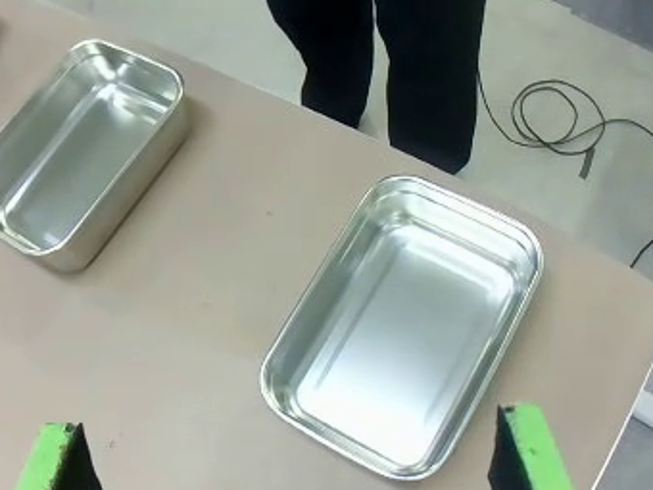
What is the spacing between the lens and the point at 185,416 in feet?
1.520

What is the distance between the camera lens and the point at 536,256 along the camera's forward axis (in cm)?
43.1

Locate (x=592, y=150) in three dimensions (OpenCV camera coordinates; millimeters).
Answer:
(622, -223, 1532)

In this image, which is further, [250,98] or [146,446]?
[250,98]

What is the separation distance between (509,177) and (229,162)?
1098mm

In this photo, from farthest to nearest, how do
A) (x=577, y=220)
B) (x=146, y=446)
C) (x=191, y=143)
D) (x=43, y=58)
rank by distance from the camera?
(x=577, y=220), (x=43, y=58), (x=191, y=143), (x=146, y=446)

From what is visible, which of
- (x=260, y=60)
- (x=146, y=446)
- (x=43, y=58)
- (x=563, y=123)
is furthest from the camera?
(x=260, y=60)

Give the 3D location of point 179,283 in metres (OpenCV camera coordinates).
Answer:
(-0.109, 0.028, 0.506)

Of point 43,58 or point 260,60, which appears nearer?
point 43,58

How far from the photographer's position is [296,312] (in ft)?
1.444

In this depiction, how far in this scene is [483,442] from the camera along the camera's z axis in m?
0.438

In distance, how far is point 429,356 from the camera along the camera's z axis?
468mm

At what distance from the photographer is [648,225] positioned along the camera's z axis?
4.717 feet

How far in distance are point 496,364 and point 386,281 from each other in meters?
0.106

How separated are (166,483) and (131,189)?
222 mm

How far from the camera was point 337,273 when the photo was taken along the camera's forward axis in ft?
1.526

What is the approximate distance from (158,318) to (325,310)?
0.125 meters

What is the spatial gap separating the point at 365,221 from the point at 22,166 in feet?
0.986

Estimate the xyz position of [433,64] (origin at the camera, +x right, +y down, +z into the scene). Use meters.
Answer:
(0.176, -0.295, 1.102)

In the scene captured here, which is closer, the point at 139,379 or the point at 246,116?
the point at 139,379

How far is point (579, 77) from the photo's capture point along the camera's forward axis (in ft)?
5.330

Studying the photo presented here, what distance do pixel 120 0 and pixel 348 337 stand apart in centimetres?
174.1

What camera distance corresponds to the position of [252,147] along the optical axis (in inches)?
21.64
